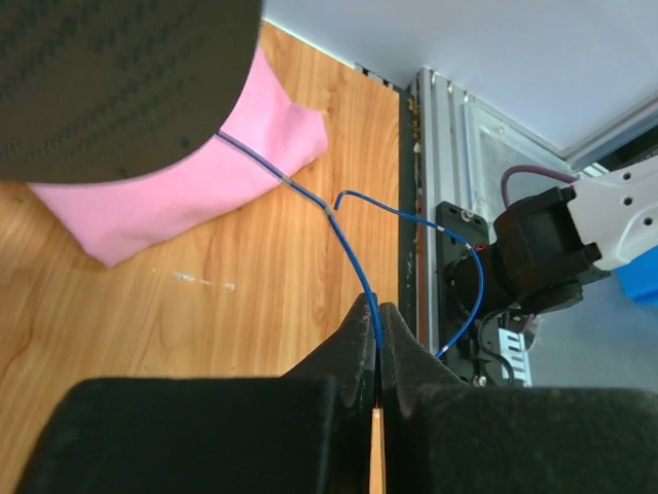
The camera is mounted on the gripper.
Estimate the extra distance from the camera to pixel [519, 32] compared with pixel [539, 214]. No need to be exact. 0.20 m.
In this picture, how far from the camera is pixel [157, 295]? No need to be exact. 0.30 m.
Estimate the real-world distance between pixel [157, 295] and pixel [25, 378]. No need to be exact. 0.08 m.
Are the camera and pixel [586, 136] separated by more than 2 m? Nope.
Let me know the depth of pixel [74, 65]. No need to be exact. 0.09 m.
